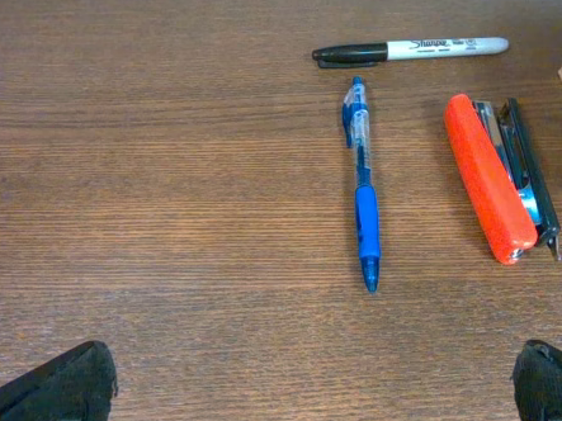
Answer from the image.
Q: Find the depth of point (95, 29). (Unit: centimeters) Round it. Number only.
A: 32
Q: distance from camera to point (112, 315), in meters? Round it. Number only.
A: 0.21
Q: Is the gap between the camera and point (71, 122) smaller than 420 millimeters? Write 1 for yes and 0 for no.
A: 1
